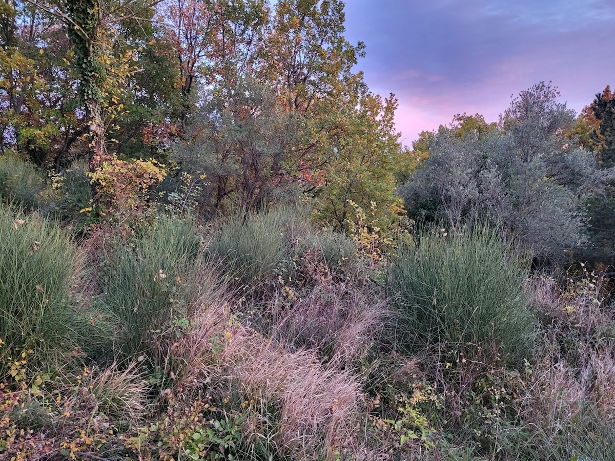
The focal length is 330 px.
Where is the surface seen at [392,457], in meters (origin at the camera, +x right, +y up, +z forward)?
(0.56, -1.49, 2.16)

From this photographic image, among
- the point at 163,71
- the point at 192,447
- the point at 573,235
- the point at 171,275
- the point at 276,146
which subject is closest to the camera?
the point at 192,447

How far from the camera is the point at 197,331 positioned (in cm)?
240

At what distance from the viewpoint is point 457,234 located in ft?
11.7

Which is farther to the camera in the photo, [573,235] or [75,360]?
[573,235]

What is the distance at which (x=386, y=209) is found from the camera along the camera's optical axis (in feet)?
25.9

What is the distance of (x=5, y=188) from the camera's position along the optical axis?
757 cm

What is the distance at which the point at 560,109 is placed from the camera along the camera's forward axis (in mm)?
9898

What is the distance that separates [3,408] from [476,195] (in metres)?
9.86

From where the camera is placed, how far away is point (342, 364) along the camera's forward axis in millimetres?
2777

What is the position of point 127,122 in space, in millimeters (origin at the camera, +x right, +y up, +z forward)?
(-6533, 3912, 11961)

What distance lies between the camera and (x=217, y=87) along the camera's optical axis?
8539 millimetres

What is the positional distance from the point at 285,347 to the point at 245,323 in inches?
20.1

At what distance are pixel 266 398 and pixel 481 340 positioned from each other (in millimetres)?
1968

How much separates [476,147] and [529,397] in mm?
10856

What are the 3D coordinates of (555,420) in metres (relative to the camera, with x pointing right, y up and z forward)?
(1.81, -1.39, 2.41)

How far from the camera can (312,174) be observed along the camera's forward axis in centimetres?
868

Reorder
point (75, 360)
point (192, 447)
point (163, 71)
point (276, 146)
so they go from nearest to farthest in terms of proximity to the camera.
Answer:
1. point (192, 447)
2. point (75, 360)
3. point (276, 146)
4. point (163, 71)

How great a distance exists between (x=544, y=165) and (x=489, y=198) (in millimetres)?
2354

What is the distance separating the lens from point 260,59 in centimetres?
1117

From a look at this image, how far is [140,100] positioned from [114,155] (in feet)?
28.3

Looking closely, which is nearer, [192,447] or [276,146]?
[192,447]
